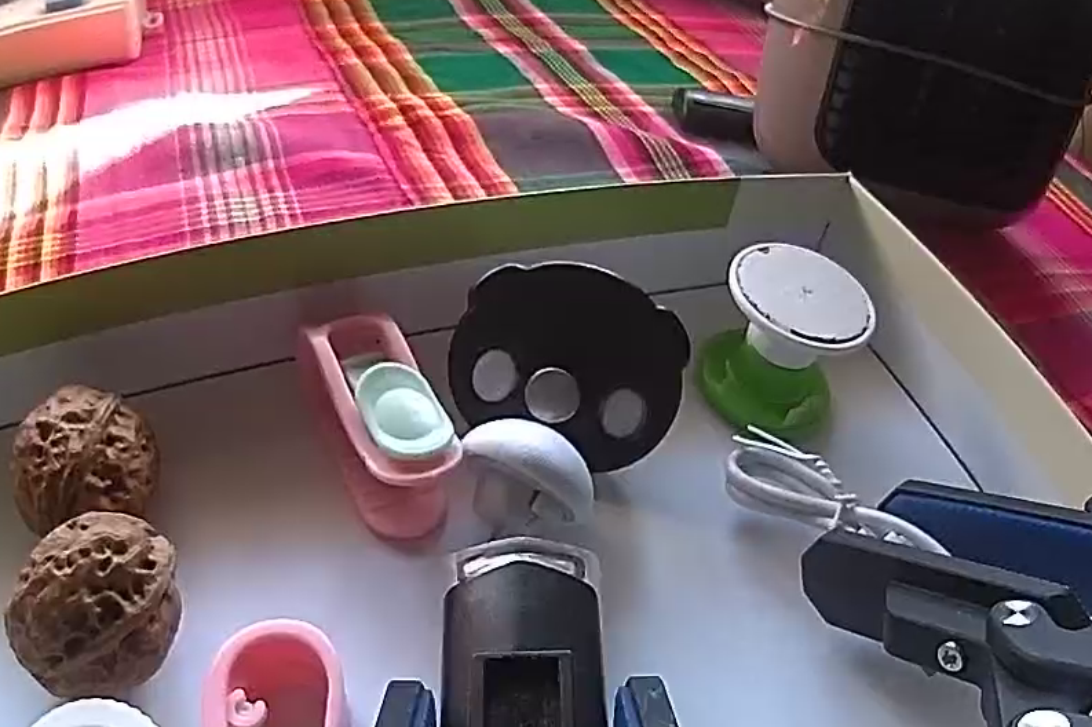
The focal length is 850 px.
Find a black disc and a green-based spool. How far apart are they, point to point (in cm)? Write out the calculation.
Black disc: pixel (569, 365), depth ≈ 16.3 cm
Green-based spool: pixel (782, 338), depth ≈ 16.3 cm
Gap in the image plane ≈ 4.4 cm
Depth gap = 16.3 − 16.3 = 0.0 cm
Total distance = √(gap in the image plane² + depth gap²) = √(4.4² + 0.0²) = 4.4 cm
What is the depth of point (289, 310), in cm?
17.0
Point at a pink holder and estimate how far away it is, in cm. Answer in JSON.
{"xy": [266, 723], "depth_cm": 11.9}
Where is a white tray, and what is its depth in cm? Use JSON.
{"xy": [975, 324], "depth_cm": 17.6}
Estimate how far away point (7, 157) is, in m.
0.227
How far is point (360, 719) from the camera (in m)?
0.135
